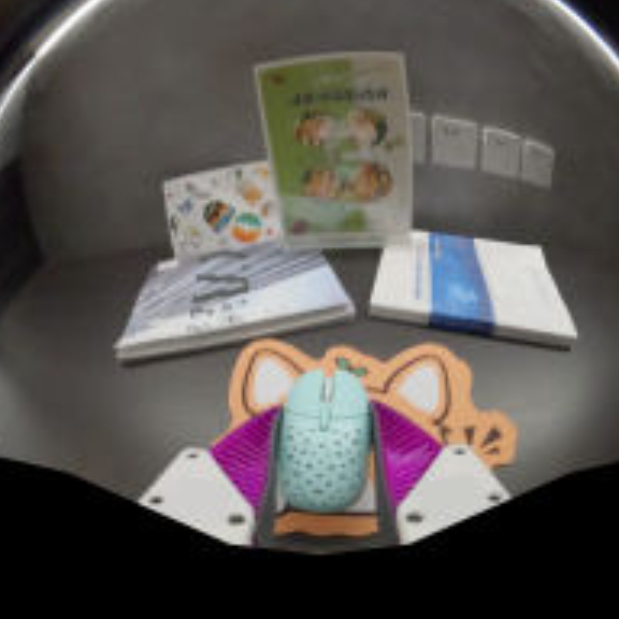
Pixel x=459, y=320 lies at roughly 29.1 centimeters from the camera.
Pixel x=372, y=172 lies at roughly 37.0 centimeters from the camera.
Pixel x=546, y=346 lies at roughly 26.1 centimeters from the camera.
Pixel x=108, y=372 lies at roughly 28.5 centimeters from the camera.
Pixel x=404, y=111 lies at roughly 30.2 centimeters from the camera.
